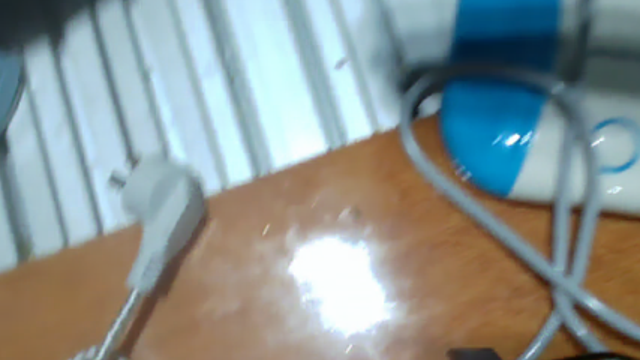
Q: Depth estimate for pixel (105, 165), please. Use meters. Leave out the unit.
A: 0.396
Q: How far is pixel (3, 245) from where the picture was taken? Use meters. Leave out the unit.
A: 0.390
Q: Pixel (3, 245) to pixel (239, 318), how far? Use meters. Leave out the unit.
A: 0.140
